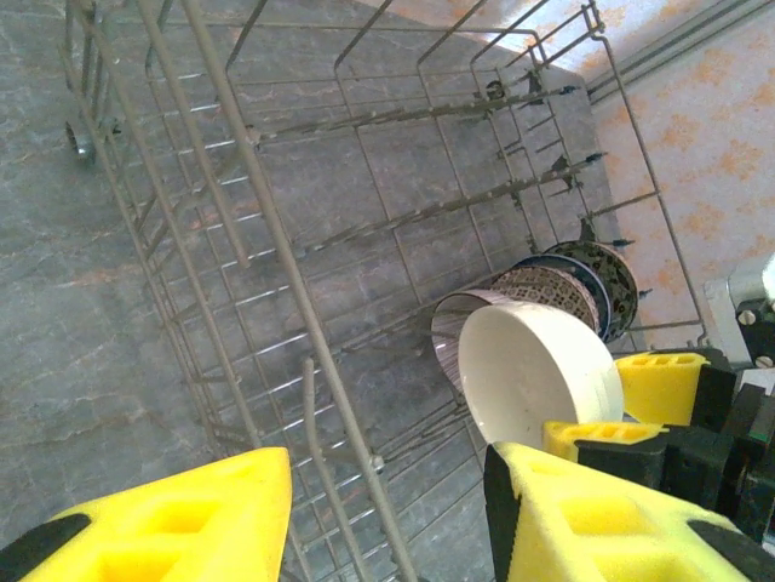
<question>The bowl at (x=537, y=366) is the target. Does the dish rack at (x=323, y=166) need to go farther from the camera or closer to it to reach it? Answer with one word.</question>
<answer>Closer.</answer>
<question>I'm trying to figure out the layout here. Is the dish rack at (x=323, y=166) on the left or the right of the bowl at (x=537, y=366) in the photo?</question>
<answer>Left.</answer>
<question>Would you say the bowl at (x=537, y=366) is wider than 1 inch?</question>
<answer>Yes.</answer>
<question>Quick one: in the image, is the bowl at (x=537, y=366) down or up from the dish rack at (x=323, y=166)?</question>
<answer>Down.</answer>
